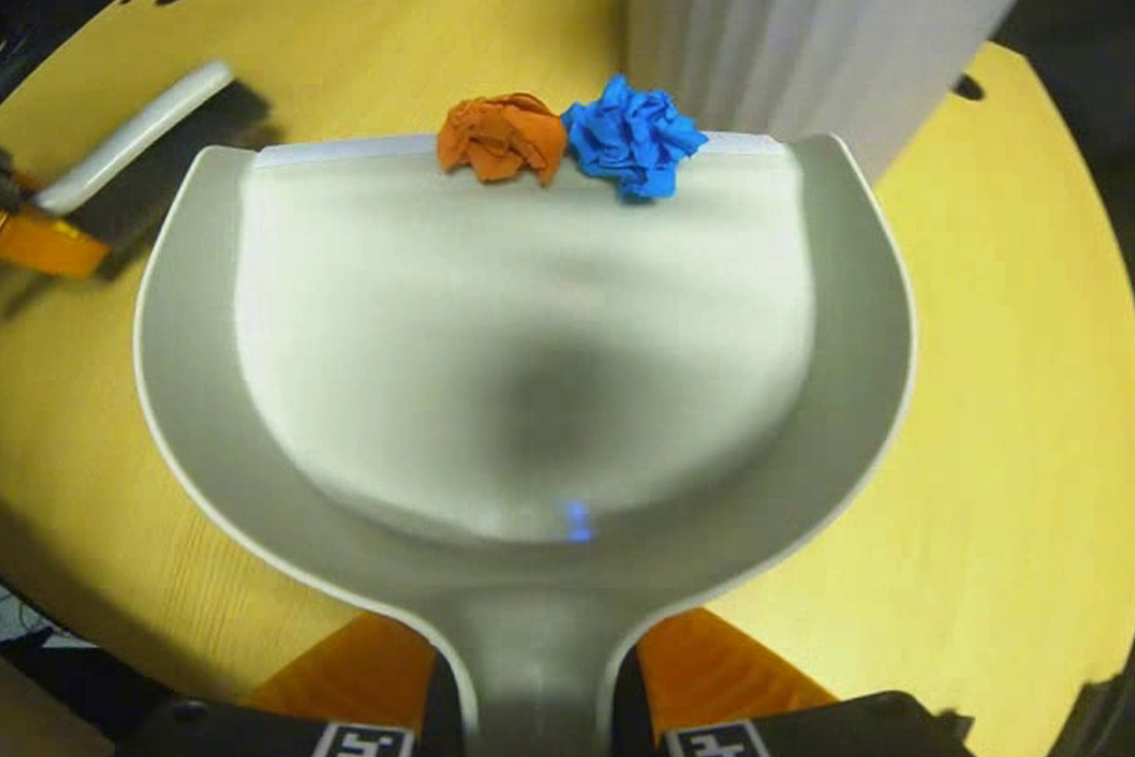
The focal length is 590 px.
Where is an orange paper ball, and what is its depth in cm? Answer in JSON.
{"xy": [501, 136], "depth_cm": 16.9}
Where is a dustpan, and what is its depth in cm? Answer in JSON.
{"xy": [533, 381], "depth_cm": 16.6}
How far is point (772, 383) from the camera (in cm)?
16.3
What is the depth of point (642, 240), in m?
0.17
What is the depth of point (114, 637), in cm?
17.9
